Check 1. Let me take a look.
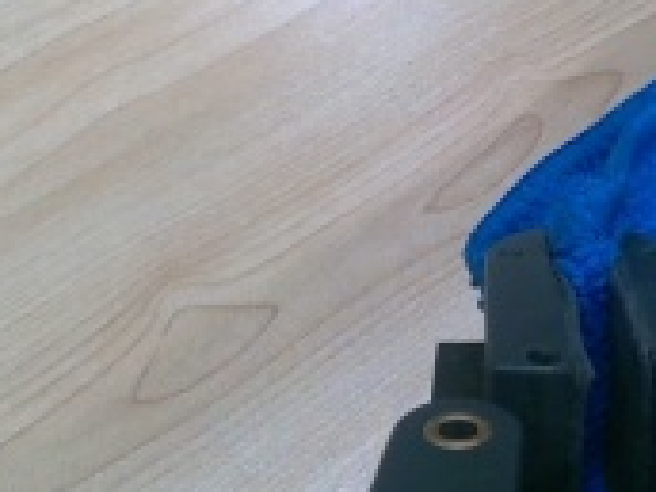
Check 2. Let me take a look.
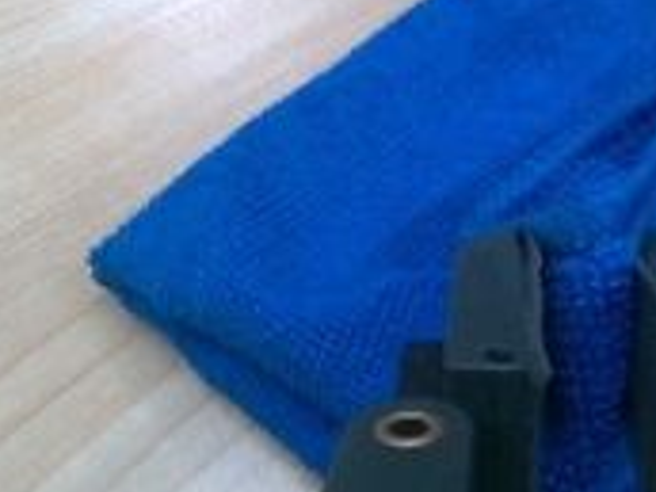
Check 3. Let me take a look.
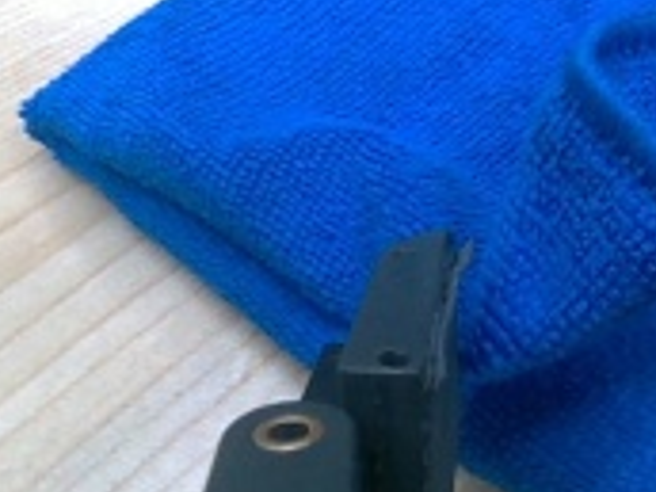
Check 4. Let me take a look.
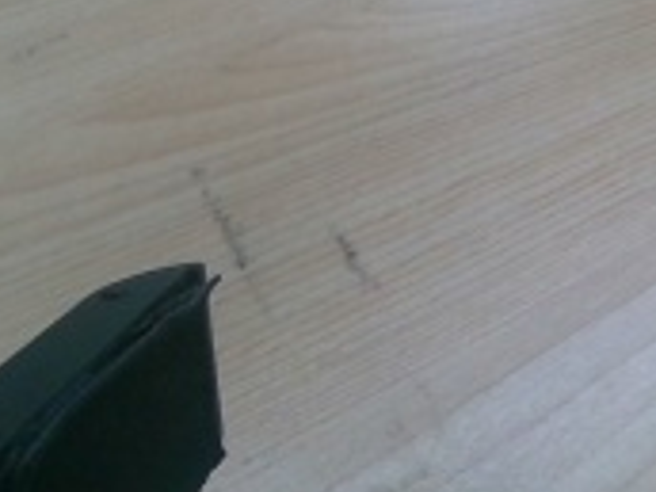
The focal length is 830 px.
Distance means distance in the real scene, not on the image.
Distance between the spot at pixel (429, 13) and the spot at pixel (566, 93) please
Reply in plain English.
Around 4.4 cm.
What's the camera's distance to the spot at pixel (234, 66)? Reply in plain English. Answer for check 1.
It's about 20.3 cm away.
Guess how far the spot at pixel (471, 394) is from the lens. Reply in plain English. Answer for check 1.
About 8.4 cm from the camera.
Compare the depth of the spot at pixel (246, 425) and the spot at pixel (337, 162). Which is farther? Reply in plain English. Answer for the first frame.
The spot at pixel (337, 162) is further.
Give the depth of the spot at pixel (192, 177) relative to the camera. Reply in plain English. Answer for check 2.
16.1 cm.
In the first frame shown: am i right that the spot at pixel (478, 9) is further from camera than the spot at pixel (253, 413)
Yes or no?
yes
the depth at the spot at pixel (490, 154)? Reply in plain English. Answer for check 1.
Around 18.4 cm.
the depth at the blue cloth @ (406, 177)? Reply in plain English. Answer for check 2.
It's about 15.7 cm away.
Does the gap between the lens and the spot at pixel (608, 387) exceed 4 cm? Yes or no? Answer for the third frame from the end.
yes
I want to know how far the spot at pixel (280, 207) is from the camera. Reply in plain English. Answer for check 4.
Around 19.1 cm.
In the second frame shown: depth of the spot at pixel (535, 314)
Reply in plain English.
It's roughly 8.3 cm from the lens.
